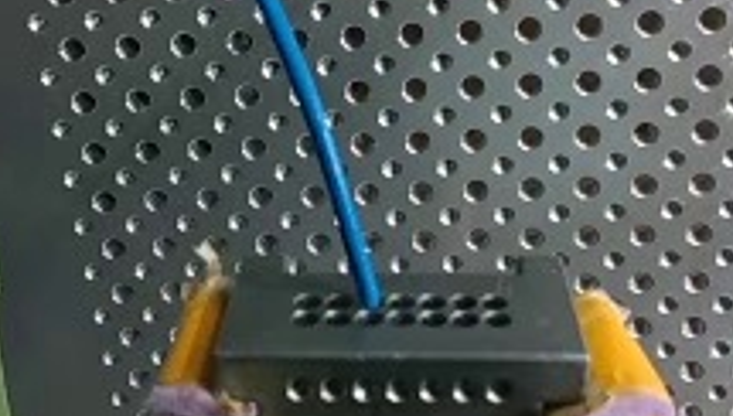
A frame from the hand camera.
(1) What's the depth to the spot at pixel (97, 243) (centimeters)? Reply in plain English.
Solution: The z-distance from the camera to the spot at pixel (97, 243) is 39.9 centimeters.
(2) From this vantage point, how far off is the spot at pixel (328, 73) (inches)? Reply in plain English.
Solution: The spot at pixel (328, 73) sits 14.1 inches from the camera.
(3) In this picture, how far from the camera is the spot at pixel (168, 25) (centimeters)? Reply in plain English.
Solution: From the lens, the spot at pixel (168, 25) is about 35.6 centimeters away.
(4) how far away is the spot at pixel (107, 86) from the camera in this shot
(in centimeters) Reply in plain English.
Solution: The spot at pixel (107, 86) has a depth from the camera of 36.9 centimeters.
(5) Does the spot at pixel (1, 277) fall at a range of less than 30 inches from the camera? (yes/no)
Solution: yes
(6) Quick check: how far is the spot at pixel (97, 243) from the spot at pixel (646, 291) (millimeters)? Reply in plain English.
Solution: The straight-line distance between the spot at pixel (97, 243) and the spot at pixel (646, 291) is 210 millimeters.
